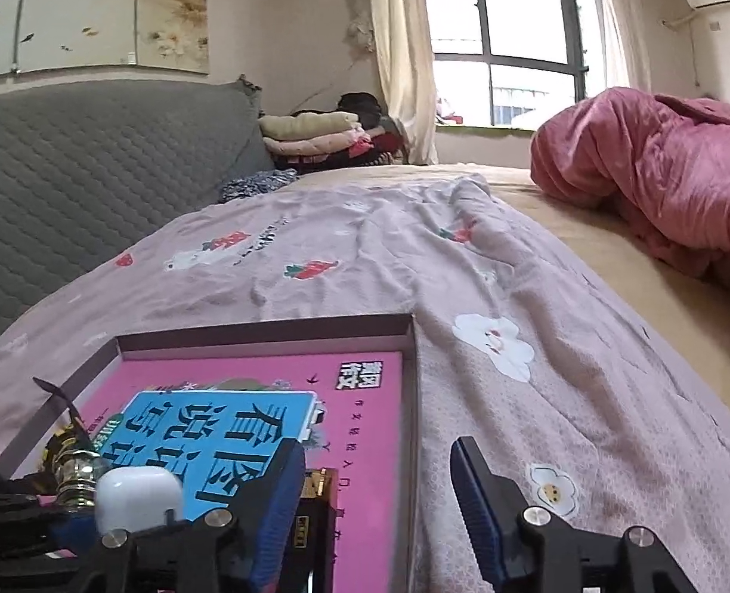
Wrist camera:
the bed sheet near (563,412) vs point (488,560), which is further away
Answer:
bed sheet near (563,412)
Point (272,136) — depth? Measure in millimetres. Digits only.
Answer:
1764
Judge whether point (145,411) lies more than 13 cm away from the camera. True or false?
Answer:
True.
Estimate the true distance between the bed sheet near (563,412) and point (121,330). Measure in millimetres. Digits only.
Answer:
474
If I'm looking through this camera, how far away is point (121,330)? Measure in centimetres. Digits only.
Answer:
38.6
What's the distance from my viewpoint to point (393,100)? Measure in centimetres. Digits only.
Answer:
235.1
